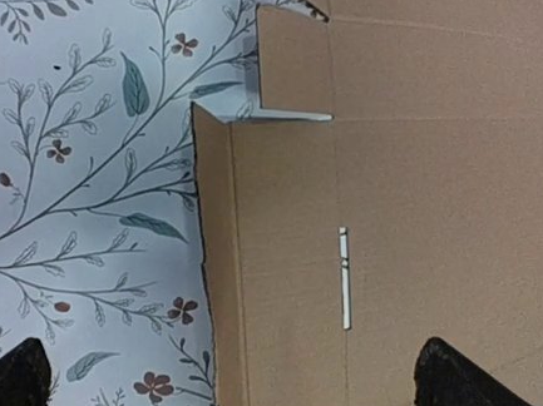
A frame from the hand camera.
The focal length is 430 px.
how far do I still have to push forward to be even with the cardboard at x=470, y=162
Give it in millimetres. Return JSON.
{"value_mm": 163}
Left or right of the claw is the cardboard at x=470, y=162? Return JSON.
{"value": "right"}
